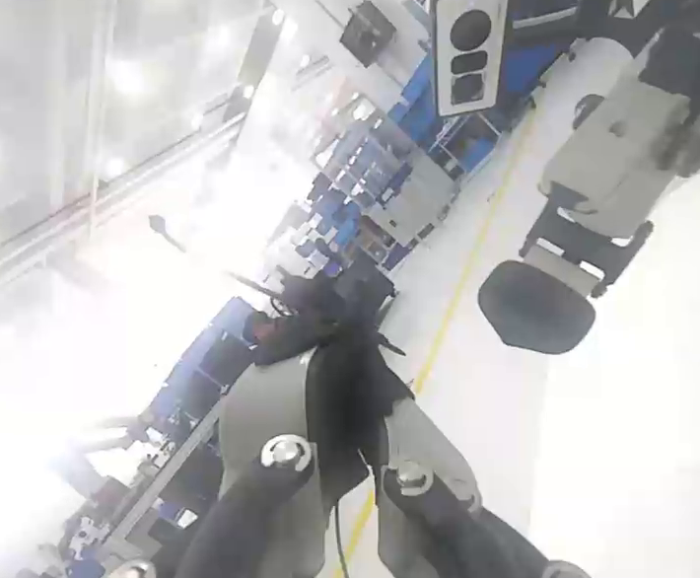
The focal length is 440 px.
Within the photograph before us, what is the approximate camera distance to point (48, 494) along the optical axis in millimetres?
5353

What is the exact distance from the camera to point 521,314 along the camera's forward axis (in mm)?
209

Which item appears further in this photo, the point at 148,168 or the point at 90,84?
the point at 148,168

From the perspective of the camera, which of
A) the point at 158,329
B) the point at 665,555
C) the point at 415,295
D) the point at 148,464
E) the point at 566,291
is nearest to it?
the point at 566,291

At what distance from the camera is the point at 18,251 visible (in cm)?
510.6

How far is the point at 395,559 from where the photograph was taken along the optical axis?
0.081 m

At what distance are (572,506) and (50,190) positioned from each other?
6215mm

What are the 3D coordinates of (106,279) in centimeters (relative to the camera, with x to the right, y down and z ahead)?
(-326.6, -5.2, 605.1)

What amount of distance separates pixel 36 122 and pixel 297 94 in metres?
3.394

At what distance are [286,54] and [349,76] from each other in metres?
1.263

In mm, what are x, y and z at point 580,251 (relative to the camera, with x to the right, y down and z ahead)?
(114, -16, 223)

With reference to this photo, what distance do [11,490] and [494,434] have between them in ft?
20.911

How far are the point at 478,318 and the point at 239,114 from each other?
554.2 cm

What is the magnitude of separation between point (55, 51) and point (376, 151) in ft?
10.680

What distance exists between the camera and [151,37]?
5.339 metres

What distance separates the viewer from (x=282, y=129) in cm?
694.2

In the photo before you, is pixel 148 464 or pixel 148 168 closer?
pixel 148 464

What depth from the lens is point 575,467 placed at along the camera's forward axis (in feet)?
1.481

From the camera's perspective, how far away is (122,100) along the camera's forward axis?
544.4 centimetres

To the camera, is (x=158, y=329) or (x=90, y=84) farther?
(x=158, y=329)

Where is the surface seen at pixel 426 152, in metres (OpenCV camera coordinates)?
(0.955, -1.599, 5.789)

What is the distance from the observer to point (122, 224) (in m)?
6.202

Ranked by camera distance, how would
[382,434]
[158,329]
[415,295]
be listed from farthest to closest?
[158,329] → [415,295] → [382,434]
